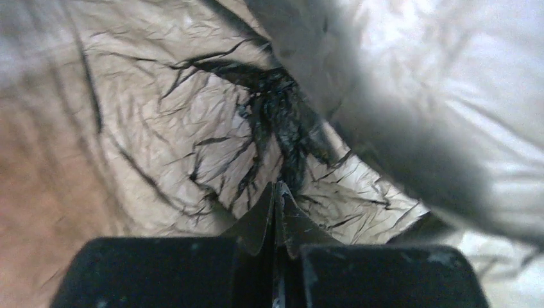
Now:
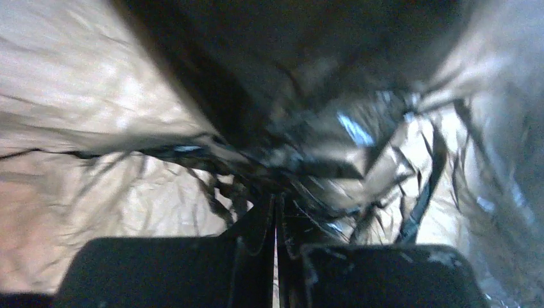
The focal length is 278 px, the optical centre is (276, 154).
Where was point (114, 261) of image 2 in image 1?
on the gripper
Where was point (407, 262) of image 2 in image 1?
on the gripper
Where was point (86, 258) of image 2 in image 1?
on the gripper
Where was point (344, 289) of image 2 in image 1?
on the gripper
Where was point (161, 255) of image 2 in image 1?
on the gripper
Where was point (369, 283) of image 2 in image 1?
on the gripper
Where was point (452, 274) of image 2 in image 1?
on the gripper
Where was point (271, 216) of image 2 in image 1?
on the gripper
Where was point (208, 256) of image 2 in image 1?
on the gripper
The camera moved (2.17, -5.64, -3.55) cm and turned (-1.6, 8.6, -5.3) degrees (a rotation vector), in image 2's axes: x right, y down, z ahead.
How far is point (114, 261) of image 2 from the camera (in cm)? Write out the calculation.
In image 1: it moves with the camera, so can't triangulate
Depth by eye ≈ 3.2 cm
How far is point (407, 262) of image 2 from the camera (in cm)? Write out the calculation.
In image 1: it moves with the camera, so can't triangulate
Depth by eye ≈ 3.2 cm
